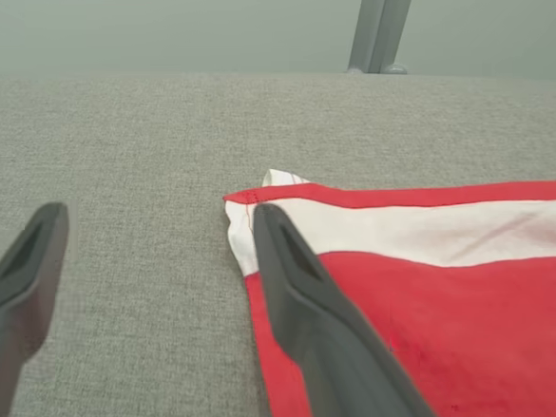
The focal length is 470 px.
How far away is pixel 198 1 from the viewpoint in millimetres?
660

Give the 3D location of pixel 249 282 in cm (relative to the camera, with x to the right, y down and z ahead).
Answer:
(-1.3, 3.3, 21.4)

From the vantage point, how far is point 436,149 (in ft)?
1.061

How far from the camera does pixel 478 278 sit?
220 millimetres

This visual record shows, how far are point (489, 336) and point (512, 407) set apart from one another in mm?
29

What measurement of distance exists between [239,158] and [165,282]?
0.356 ft

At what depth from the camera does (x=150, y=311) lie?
0.657ft

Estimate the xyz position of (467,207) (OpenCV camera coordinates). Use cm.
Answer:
(8.5, -0.1, 24.7)

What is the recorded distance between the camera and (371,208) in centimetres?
25.0

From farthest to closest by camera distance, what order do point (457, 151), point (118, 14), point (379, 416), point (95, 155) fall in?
point (118, 14) → point (457, 151) → point (95, 155) → point (379, 416)

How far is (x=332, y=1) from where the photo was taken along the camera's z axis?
690mm

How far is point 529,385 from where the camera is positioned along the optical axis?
0.174 m

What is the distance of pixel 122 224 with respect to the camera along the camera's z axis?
23.8 cm

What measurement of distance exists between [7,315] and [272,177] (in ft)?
0.690

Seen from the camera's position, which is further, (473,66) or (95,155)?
(473,66)

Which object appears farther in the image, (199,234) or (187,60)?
(187,60)

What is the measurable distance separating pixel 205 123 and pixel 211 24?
0.419 metres

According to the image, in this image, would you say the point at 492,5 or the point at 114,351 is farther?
the point at 492,5

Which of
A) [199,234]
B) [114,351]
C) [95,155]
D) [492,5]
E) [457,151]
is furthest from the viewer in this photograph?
[492,5]

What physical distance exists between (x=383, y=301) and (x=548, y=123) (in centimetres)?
24.0

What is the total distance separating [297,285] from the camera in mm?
87

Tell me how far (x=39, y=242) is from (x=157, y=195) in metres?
0.177

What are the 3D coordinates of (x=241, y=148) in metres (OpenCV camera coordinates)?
(-0.023, -0.039, 0.303)
